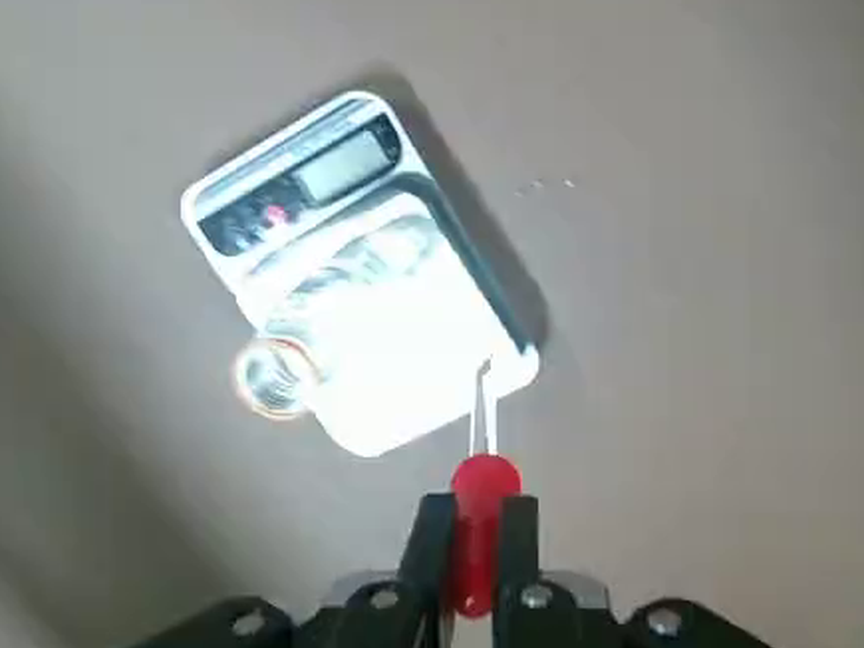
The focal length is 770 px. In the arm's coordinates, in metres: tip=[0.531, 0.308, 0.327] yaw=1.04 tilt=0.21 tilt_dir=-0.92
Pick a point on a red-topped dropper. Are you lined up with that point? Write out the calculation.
Red-topped dropper: pixel (483, 487)
Going straight down, the gripper lands at: (554, 190)
Offset right in the image ≈ 0.000 m
Offset up in the image ≈ 0.007 m (measured parallel to the ground, though from here the point appears below the landing spot)
Image right, in the arm's axes = (cos(yaw), sin(yaw)) = (cos(1.04), sin(1.04)) = (0.506, 0.862)
Image up, in the arm's axes = (-sin(yaw), cos(yaw)) = (-0.862, 0.506)
Move = offset right × image right + offset up × image up = 0.000 × (0.506, 0.862) + 0.007 × (-0.862, 0.506) = (-0.006, 0.004) m
Target = tip + move = (0.531, 0.308) + (-0.006, 0.004) = (0.525, 0.312) m
Length of the move = √((-0.006)² + 0.004²) = 0.007 m
Lined up (within 0.02 m)? 0.007 < 0.02, so yes
